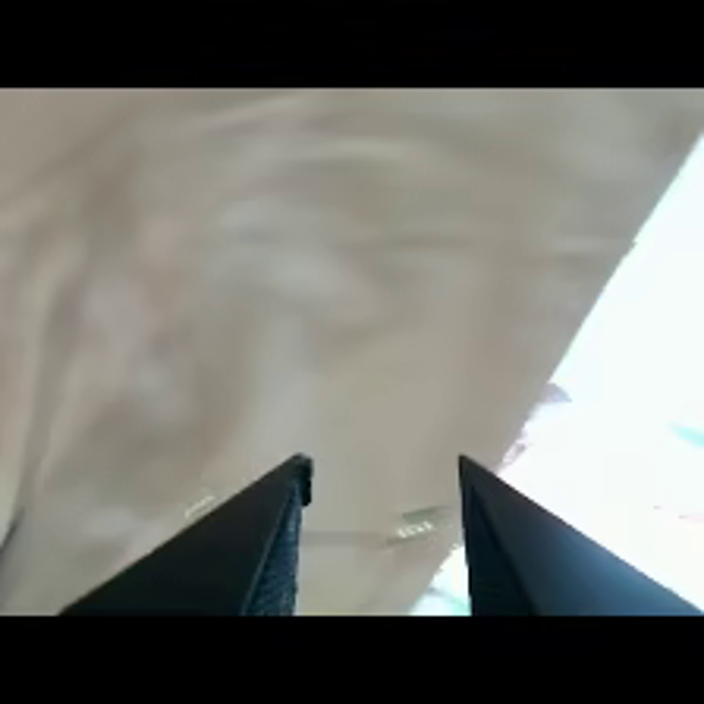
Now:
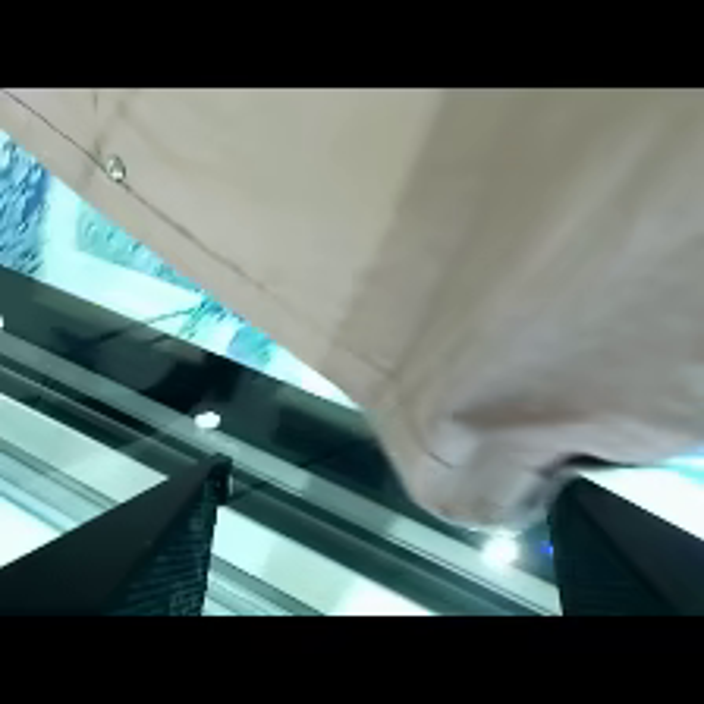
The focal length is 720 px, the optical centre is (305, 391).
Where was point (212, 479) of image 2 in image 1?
on the gripper
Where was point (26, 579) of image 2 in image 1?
on the gripper
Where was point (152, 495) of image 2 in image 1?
on the gripper
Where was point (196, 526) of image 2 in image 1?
on the gripper
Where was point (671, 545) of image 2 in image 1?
on the gripper
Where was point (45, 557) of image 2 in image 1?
on the gripper
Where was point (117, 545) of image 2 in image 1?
on the gripper
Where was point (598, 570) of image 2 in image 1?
on the gripper
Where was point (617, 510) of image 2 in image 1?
on the gripper
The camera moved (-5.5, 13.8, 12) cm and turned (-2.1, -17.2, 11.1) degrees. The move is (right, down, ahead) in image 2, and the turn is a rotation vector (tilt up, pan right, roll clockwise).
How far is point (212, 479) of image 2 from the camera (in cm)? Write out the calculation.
Match in image 1: it moves with the camera, so can't triangulate
Depth ~ 15.4 cm
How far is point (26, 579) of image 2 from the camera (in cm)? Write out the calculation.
Match in image 1: it moves with the camera, so can't triangulate
Depth ~ 10.8 cm
